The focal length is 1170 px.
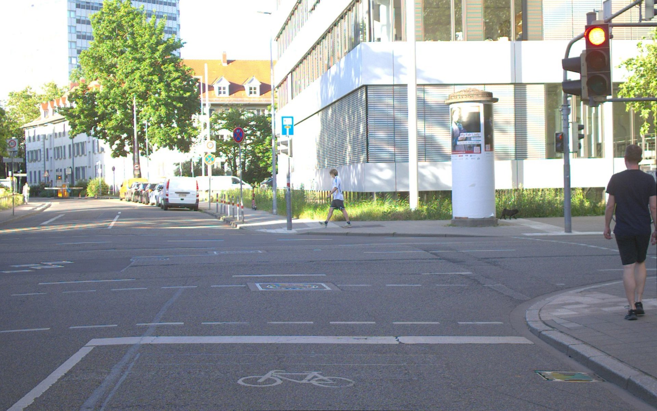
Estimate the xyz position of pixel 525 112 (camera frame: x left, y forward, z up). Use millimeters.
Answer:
(-8107, 47639, 3569)

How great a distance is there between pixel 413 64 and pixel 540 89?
17.6 ft

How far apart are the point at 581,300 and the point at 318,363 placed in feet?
19.7

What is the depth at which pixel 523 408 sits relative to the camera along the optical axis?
8398 mm

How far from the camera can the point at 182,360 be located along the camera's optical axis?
33.7ft

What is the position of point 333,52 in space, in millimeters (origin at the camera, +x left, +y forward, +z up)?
(-374, 62117, 7842)

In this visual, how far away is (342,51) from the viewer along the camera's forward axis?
5919 cm

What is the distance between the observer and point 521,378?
9674mm

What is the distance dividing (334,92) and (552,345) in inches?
1943

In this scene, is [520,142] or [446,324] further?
[520,142]

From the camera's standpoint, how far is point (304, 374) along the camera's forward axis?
9.53m

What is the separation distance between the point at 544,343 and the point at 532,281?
6119 mm

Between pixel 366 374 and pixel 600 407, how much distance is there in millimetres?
2051

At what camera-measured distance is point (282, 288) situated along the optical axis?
1663 cm

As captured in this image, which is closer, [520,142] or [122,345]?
[122,345]

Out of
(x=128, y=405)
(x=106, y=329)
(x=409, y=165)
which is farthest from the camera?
(x=409, y=165)

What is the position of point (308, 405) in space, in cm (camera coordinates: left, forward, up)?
(12, 832, -144)

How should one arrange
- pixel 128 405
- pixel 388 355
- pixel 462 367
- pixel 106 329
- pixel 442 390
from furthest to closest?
pixel 106 329 → pixel 388 355 → pixel 462 367 → pixel 442 390 → pixel 128 405

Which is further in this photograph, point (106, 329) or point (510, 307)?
point (510, 307)

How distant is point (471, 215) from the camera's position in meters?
36.3

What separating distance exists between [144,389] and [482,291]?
331 inches

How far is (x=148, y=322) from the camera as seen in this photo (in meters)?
12.9

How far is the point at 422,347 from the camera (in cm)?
1119
